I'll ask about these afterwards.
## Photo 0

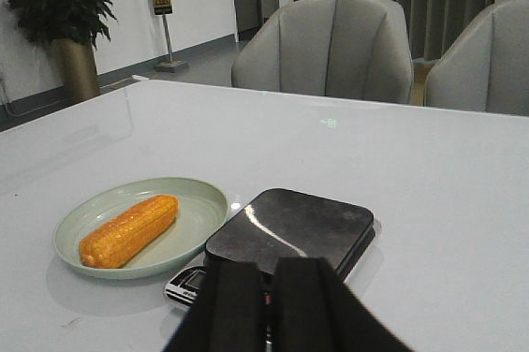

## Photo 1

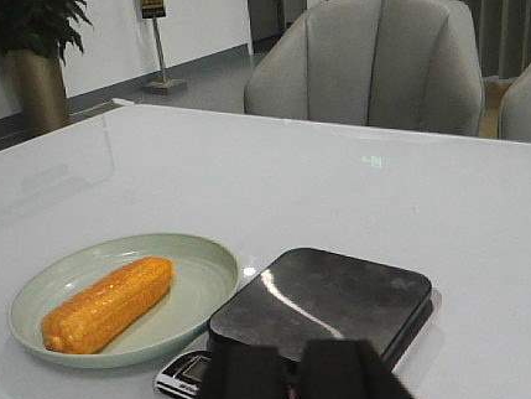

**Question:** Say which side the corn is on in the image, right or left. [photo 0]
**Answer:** left

